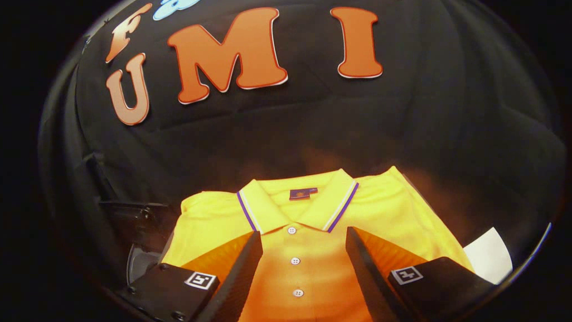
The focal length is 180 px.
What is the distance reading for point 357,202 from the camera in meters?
0.23

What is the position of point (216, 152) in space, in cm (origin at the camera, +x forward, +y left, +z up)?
(64.6, 26.1, 3.5)

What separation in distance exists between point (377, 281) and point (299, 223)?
0.527ft

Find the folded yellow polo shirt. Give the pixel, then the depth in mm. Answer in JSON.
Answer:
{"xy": [303, 231], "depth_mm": 208}

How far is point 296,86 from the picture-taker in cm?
52.2

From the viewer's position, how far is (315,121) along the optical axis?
590 mm

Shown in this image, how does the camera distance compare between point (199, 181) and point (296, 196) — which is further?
point (199, 181)

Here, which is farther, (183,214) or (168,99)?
(168,99)

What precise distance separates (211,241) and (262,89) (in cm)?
49.3

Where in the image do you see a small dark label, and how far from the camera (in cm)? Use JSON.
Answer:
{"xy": [303, 193], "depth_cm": 28.8}

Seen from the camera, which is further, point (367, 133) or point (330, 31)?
point (367, 133)

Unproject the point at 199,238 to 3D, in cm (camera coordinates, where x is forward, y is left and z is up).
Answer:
(21.4, 12.4, -12.2)

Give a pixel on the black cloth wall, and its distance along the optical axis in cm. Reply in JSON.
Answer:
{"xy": [441, 120], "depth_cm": 55.9}

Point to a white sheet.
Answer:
[489,256]

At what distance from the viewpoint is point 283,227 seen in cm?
22.3

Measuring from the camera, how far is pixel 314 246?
0.597 feet

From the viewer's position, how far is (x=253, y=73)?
0.49 m

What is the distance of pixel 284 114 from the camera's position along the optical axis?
0.57 meters

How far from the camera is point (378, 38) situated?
0.41 m

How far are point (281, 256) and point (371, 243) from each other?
0.11 meters

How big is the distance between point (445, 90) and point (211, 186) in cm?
111.4
